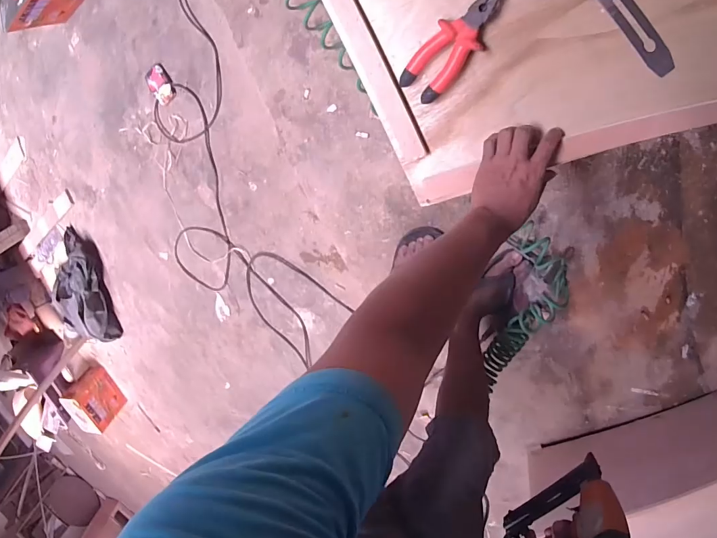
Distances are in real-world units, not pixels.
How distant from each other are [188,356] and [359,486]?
1.406 meters

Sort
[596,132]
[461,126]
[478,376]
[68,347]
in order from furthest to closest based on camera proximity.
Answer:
1. [68,347]
2. [478,376]
3. [461,126]
4. [596,132]

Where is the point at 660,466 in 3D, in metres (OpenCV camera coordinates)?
(1.019, 0.691, 1.031)

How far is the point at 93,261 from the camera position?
1287 millimetres

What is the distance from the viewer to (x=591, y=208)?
2.631ft

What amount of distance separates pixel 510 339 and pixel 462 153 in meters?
0.510

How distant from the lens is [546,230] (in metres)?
0.853

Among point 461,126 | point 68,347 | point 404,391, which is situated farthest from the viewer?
point 68,347

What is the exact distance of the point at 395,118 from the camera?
52.9cm

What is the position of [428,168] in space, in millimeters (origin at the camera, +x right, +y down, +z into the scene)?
(94, -139, 557)

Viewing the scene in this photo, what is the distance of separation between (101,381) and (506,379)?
1681mm

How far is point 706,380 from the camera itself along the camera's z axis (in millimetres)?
880

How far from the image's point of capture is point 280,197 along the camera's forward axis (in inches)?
40.83

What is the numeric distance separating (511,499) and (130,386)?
169.0 centimetres

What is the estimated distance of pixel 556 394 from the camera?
41.70 inches

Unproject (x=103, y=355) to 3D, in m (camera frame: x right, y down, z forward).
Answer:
(-1.178, 0.375, 1.609)

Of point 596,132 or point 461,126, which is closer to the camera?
point 596,132

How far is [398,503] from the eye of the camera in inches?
23.06

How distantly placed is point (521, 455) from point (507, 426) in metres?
0.148

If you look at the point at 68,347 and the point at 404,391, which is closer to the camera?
the point at 404,391

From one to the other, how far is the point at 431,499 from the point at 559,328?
1.936 feet

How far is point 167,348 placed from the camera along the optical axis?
1438mm
